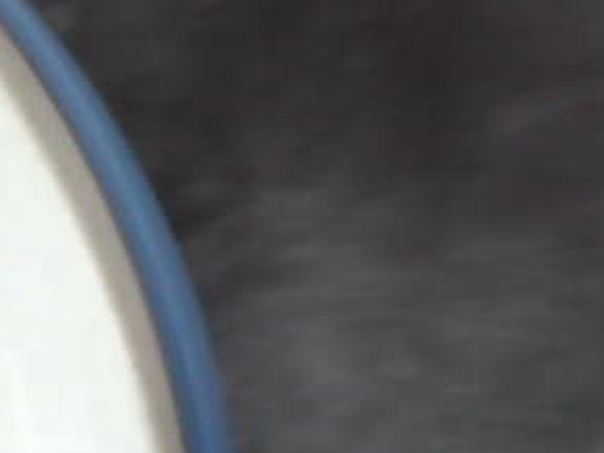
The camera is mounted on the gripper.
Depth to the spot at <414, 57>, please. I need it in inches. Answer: 7.0
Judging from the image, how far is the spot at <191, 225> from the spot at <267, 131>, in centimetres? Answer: 2.6
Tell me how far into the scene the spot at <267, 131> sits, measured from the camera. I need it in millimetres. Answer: 192
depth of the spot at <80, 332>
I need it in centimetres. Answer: 14.1
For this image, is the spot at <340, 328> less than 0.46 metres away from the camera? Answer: yep
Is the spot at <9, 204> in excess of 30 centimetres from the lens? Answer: nope
